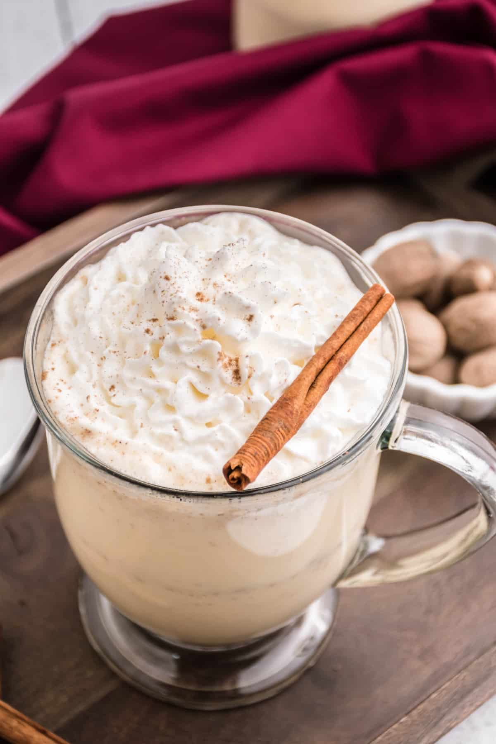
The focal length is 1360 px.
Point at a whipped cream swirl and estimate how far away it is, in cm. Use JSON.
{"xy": [203, 349], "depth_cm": 31.5}
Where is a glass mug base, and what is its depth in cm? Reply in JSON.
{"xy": [206, 664], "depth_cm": 37.7}
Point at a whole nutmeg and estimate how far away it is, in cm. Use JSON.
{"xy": [421, 335], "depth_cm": 43.7}
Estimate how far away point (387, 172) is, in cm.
52.1
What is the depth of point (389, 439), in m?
0.325
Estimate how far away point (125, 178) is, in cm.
50.7
